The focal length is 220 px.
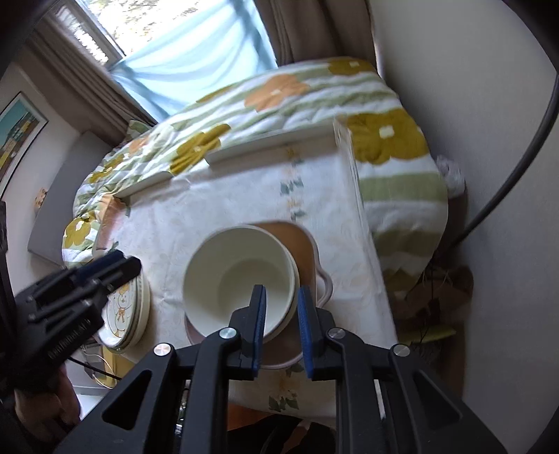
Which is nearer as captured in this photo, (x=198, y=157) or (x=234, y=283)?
(x=234, y=283)

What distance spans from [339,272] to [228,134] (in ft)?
2.355

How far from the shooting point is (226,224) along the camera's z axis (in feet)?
1.037

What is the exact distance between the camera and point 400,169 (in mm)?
436

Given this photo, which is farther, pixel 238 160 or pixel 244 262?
pixel 238 160

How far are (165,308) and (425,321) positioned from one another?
2.537ft

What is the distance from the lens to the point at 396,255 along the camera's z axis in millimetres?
460

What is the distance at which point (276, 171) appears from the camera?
0.327 metres

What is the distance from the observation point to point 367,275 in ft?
0.719

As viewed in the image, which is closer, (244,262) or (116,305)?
(244,262)

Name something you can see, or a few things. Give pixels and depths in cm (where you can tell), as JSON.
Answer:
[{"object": "bed", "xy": [280, 91], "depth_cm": 76.1}, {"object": "top bowl", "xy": [241, 276]}, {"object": "worktop", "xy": [216, 216], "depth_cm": 33.0}, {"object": "pinkish tub", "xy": [297, 244]}]

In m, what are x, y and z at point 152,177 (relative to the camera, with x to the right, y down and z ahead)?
(-0.295, -0.140, 0.417)

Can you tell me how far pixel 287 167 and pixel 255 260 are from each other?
0.215 metres

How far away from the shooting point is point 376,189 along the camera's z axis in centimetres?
44.9

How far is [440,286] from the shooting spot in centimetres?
49.2

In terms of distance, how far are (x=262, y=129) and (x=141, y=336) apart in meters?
0.693

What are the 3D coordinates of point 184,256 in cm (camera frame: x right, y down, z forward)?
(-15.3, 3.0, 31.8)

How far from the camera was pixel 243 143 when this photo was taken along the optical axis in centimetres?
34.1
